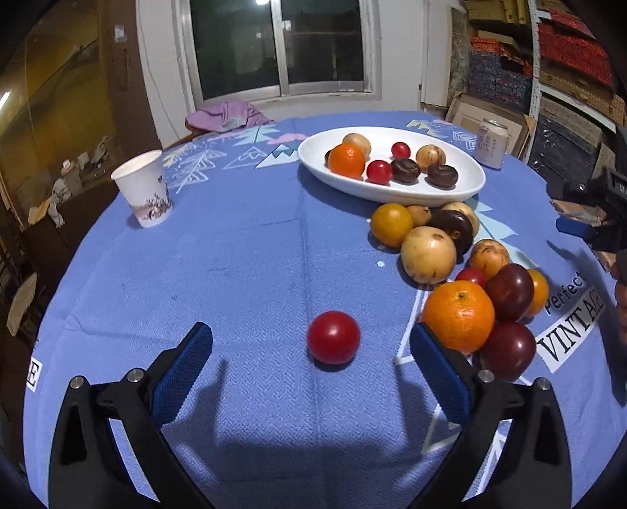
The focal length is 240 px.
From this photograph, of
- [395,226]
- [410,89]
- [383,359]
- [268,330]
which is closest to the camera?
[383,359]

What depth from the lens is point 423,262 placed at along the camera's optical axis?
0.515ft

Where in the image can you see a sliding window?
[278, 47]

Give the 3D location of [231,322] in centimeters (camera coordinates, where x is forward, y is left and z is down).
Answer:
(16.1, 5.6, 4.5)

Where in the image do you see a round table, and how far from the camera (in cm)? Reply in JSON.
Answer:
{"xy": [235, 254], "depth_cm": 21.2}

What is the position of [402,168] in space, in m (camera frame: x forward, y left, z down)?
(0.260, -0.111, -0.107)

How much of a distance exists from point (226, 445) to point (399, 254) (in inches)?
7.60

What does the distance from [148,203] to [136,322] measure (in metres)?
0.156

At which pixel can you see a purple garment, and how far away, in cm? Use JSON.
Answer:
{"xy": [227, 115], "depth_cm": 93.9}

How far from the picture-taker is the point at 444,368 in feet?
0.236

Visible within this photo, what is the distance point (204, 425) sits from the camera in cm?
10.7

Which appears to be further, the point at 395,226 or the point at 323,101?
the point at 323,101

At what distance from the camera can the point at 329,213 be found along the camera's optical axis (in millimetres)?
247

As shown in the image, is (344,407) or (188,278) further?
(188,278)

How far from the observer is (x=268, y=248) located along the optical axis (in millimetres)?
215

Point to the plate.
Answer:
[466,188]

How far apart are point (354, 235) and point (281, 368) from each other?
13.5cm

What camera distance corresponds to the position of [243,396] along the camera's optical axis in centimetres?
12.2

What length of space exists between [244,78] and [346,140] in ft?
4.379

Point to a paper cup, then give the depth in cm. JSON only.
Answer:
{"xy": [145, 192], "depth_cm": 23.1}

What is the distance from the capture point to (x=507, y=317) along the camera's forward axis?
0.361 feet

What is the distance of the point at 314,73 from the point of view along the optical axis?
46.24 inches
